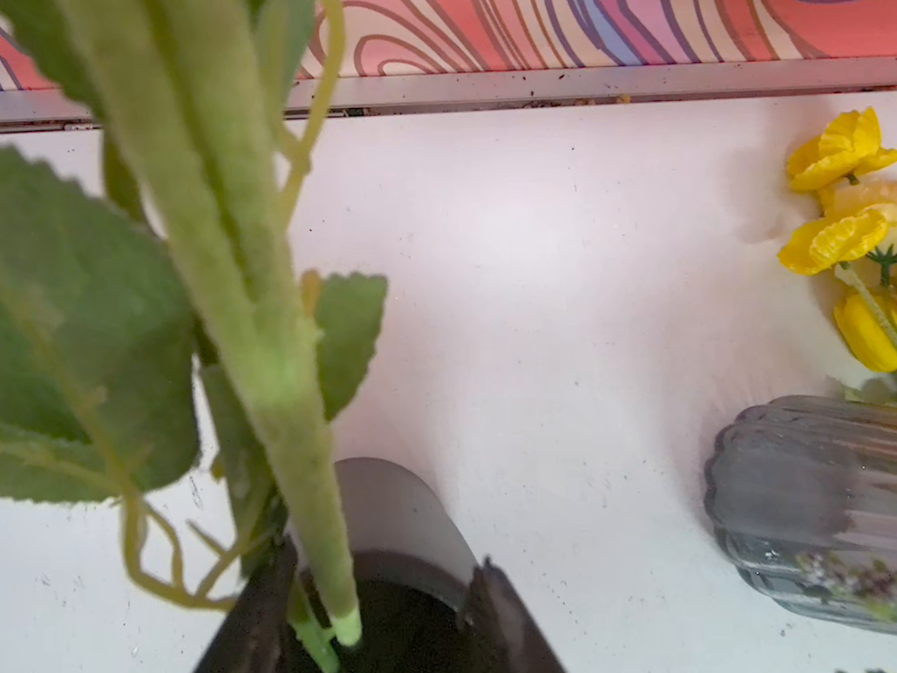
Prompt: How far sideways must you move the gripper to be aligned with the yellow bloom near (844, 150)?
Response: right: 0.280 m

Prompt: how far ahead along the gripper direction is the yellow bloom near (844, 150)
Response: 0.279 m

